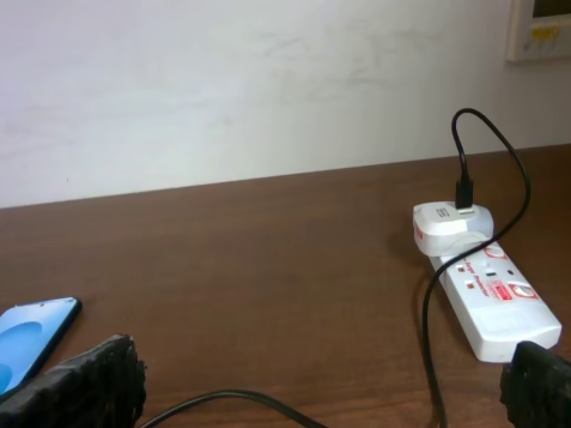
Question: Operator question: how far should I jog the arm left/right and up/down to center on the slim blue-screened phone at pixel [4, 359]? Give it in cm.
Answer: 27.1 cm to the left / 17.2 cm down.

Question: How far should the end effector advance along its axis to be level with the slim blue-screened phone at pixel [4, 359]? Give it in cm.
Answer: About 16.9 cm.

